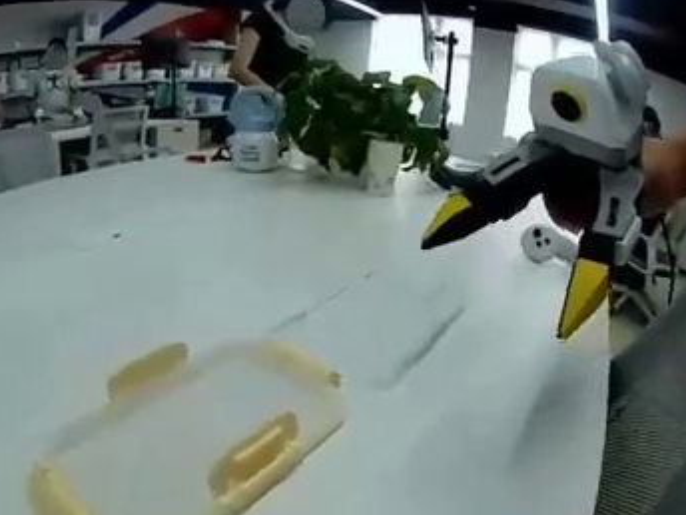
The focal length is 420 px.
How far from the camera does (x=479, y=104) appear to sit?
5.37 meters

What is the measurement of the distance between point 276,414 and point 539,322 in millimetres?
323

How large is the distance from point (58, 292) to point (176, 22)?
579.1 centimetres

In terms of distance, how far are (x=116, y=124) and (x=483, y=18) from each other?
195.55 inches

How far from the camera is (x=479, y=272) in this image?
0.54 meters

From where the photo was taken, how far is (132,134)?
8.681 ft

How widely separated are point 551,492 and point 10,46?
567.5 cm

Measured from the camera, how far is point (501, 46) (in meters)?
5.07

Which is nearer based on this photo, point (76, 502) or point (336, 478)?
point (76, 502)

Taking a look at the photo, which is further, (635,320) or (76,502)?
(635,320)

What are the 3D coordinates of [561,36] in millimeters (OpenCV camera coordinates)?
(2967, -3151, 4634)

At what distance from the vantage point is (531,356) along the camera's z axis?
36.2cm

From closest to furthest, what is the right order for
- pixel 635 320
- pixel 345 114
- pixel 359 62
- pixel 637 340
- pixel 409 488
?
pixel 409 488 < pixel 637 340 < pixel 345 114 < pixel 635 320 < pixel 359 62

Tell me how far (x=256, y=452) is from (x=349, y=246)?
0.39 meters

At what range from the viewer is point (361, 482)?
0.677 ft

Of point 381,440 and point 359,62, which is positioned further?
point 359,62

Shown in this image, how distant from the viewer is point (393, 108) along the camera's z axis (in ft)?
2.78

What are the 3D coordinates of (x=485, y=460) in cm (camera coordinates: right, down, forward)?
(9.3, 12.2, 23.2)

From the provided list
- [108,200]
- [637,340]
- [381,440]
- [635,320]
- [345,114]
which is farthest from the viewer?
[635,320]

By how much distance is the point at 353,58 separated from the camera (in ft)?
19.91

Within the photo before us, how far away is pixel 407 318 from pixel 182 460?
0.25 m

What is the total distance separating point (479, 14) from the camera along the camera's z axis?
504.6 cm

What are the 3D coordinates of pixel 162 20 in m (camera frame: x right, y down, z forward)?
(-2.230, -3.301, 4.649)
